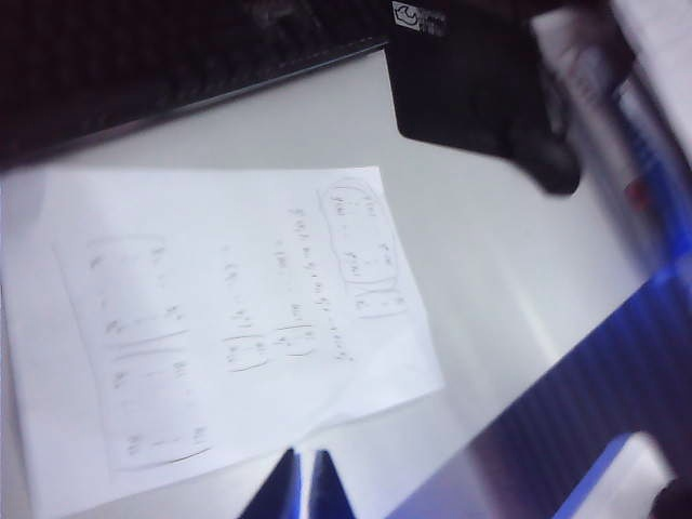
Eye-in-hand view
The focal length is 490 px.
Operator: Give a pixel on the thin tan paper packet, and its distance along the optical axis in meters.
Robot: thin tan paper packet not found
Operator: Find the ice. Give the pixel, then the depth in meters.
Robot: no ice visible
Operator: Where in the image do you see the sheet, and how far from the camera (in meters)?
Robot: [215, 314], 0.34 m
